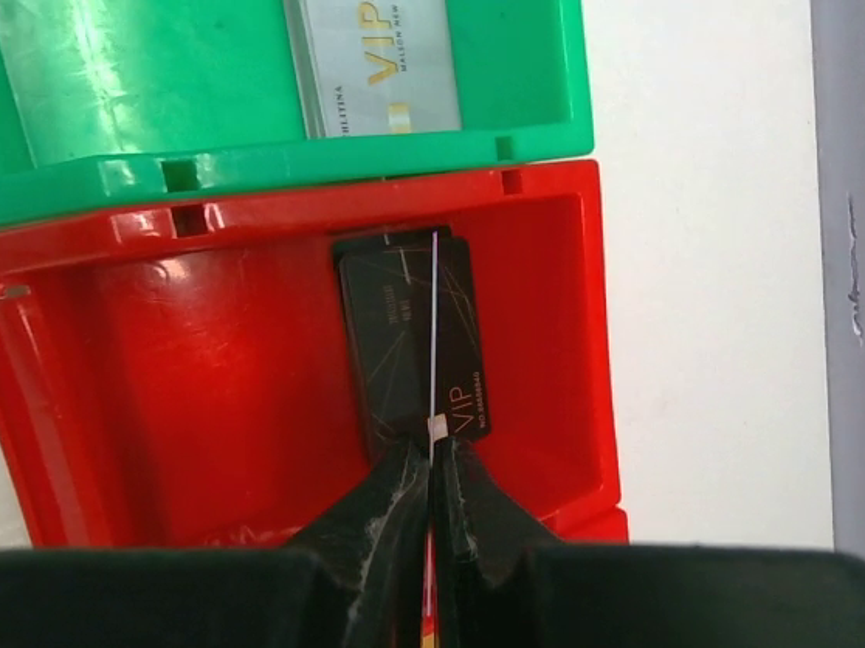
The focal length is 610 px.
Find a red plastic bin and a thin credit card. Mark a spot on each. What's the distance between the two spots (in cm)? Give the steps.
Red plastic bin: at (157, 349), depth ≈ 20.4 cm
Thin credit card: at (374, 61), depth ≈ 21.0 cm
Offset across the image ≈ 12.4 cm
Depth offset = 21.0 - 20.4 = 0.6 cm
Straight-line distance = √(offset across the image² + depth offset²) = √(12.4² + 0.6²) = 12.4 cm
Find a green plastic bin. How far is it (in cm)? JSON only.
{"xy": [92, 104], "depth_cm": 18.5}
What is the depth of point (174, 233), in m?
0.133
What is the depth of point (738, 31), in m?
0.325
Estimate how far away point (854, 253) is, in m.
0.397
